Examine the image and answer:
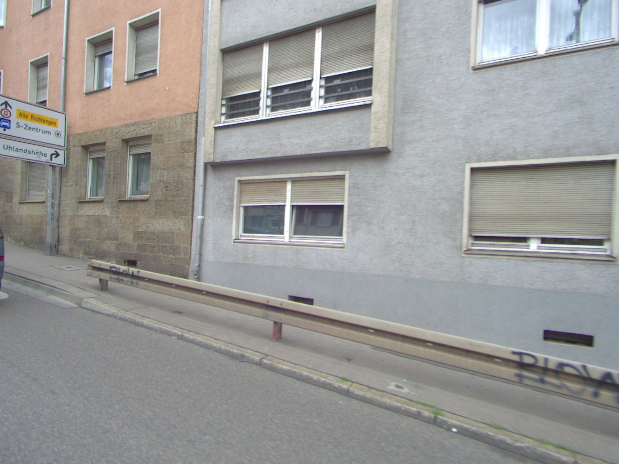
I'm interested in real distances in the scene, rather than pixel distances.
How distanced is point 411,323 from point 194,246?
499cm

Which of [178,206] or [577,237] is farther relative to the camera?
[178,206]

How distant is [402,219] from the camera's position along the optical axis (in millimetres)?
6358

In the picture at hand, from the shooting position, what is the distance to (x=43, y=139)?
10.4 meters

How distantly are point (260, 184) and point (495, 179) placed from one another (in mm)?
4306

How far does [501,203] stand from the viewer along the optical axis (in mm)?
5776

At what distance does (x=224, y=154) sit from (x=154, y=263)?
10.7 ft

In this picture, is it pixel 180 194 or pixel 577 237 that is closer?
pixel 577 237

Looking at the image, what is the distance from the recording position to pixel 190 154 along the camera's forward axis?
8700 mm

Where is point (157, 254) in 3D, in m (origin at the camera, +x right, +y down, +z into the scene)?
(-3.69, 0.53, 9.06)

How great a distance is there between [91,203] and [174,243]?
352 cm

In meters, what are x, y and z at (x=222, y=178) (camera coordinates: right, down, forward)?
(-1.89, -1.12, 8.22)

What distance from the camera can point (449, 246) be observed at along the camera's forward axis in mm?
6007

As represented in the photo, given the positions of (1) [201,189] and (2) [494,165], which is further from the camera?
(1) [201,189]

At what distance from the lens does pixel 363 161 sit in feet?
22.1

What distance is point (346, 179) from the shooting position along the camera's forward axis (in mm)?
6870

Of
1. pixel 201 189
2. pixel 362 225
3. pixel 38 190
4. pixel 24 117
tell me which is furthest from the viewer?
pixel 38 190

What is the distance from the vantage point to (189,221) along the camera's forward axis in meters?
8.58

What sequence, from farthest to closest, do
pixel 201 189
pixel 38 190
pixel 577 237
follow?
pixel 38 190, pixel 201 189, pixel 577 237

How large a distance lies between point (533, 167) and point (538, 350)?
247 centimetres

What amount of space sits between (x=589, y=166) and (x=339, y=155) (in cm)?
362

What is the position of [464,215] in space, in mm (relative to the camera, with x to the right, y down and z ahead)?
(2337, -237, 5916)

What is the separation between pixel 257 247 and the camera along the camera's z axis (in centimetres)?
773
